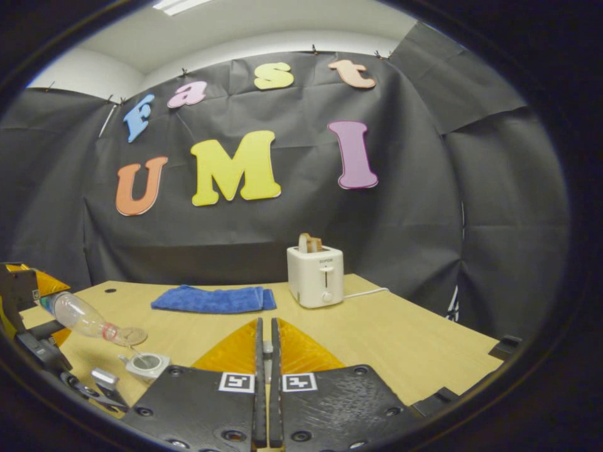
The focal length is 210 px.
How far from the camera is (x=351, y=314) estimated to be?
0.437 m

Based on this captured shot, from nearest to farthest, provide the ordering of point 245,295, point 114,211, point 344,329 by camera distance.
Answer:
1. point 344,329
2. point 245,295
3. point 114,211

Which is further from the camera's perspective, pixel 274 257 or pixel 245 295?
pixel 274 257

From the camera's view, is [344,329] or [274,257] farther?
[274,257]

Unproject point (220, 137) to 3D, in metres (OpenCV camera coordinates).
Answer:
(-0.310, -0.428, 0.741)

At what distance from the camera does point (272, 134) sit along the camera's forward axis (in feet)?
2.408

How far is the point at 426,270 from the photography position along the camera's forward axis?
0.688 meters

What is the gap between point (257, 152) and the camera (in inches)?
28.87

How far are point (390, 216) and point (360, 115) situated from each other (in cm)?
46.3

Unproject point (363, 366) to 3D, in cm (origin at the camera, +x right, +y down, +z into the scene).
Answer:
(3.2, 6.8, 6.9)

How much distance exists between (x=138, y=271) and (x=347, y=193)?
963 millimetres

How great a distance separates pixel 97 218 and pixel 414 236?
1.441 meters

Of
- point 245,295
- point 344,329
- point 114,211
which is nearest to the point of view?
point 344,329

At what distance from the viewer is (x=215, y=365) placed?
68mm

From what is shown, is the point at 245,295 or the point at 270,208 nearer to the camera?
the point at 245,295

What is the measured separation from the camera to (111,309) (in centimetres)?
37.7

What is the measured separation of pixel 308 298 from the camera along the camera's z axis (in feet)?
1.579

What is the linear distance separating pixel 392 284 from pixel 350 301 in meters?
0.287

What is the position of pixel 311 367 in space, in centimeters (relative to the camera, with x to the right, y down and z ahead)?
(0.8, 7.4, 7.5)

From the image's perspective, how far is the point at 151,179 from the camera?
738 mm

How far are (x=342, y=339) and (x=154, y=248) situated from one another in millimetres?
805

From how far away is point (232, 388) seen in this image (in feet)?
0.167

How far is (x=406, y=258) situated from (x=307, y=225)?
405mm
